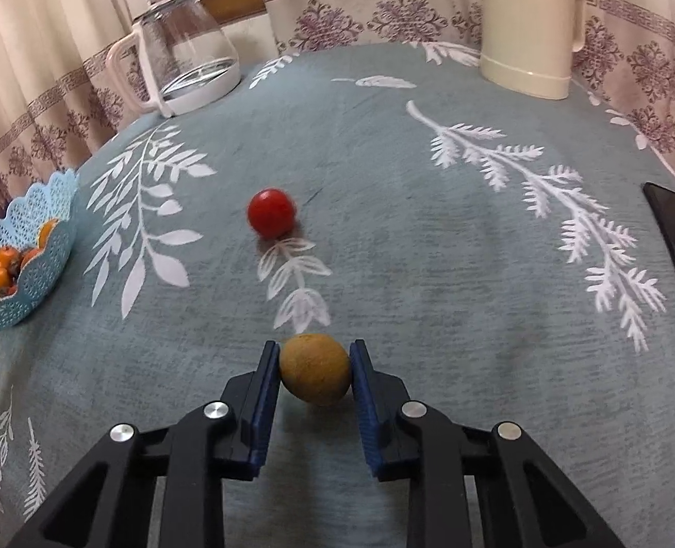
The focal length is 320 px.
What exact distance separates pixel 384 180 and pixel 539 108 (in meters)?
0.217

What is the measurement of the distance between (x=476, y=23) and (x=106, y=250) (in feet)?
2.181

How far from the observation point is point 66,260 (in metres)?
0.204

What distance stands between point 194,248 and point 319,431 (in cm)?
14.4

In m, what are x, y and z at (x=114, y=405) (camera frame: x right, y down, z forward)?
(-0.118, 0.072, 0.128)

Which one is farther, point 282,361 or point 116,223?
point 116,223

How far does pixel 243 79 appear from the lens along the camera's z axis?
43.1 centimetres

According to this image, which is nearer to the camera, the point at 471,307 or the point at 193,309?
the point at 471,307

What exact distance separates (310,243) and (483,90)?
275mm

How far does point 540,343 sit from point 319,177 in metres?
0.175

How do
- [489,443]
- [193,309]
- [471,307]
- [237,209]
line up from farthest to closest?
[237,209], [193,309], [471,307], [489,443]

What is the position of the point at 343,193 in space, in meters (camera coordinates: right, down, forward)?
(0.004, -0.053, 0.204)

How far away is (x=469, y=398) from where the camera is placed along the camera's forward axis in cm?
11.4

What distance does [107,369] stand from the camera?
143mm

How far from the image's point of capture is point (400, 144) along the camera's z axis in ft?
0.748

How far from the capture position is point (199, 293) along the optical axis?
171mm

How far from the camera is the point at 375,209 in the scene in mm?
189

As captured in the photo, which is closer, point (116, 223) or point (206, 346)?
point (206, 346)

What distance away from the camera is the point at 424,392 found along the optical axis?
0.120 meters

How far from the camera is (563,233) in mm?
154

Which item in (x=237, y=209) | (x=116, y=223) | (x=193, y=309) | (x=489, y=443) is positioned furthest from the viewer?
(x=116, y=223)

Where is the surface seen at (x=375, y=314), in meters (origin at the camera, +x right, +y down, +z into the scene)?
(0.018, 0.019, 0.146)

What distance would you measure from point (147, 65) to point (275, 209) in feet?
1.288
